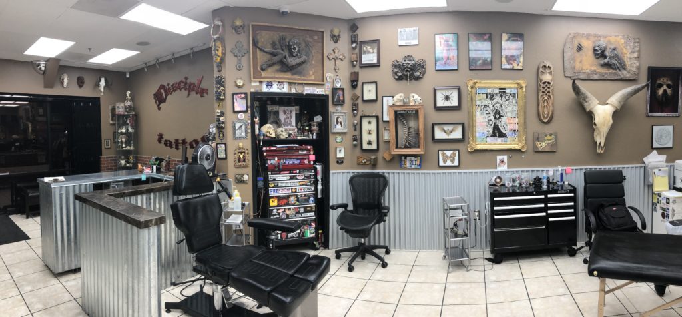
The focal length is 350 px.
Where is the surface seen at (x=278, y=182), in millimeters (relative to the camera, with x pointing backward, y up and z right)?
(-4566, -310, -816)

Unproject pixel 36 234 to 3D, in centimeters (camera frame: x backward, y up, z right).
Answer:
(-552, -120, -481)

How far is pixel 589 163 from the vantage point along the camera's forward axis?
4.71m

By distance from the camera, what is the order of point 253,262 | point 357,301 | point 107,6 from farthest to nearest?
1. point 107,6
2. point 357,301
3. point 253,262

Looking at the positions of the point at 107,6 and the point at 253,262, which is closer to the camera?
the point at 253,262

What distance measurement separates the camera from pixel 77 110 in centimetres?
723

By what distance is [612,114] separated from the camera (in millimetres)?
4621

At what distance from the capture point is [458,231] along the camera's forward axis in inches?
162

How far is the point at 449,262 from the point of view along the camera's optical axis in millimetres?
3922

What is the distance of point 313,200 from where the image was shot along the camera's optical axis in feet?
15.6

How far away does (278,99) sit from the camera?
15.5 feet

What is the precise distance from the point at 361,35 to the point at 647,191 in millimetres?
4474

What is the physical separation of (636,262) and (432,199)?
2.31 metres

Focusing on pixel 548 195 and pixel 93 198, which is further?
pixel 548 195

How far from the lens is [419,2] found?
4.22 metres

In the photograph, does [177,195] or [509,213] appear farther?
[509,213]

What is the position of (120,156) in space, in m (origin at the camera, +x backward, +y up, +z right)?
(-7.59, 0.05, -4.80)

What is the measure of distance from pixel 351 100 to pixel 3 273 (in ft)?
15.0

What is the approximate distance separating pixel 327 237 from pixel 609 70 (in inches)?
173

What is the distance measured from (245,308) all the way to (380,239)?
2172 millimetres

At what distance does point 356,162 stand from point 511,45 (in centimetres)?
253

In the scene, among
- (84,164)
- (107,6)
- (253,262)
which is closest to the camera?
(253,262)

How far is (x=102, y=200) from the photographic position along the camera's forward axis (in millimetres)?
2775
